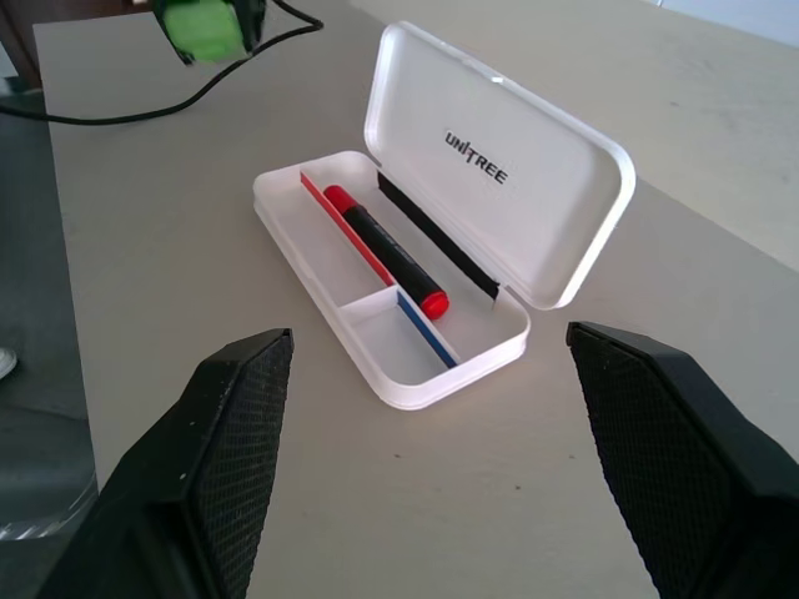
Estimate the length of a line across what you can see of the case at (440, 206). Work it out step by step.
True size ≈ 14.6 cm
Edges: (334, 330), (537, 96)
Apparent size = √((537 − 334)² + (330 − 96)²) = 310 px
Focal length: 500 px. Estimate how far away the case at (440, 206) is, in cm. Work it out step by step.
Depth = focal length × true size / apparent size = 500 × 14.6 / 310 = 23.5 cm
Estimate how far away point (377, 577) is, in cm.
18.0
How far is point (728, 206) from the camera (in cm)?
34.6
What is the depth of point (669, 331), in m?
0.264
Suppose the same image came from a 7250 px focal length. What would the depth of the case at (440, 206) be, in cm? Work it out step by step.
Depth = focal length × true size / apparent size = 7250 × 14.6 / 310 = 341.5 cm
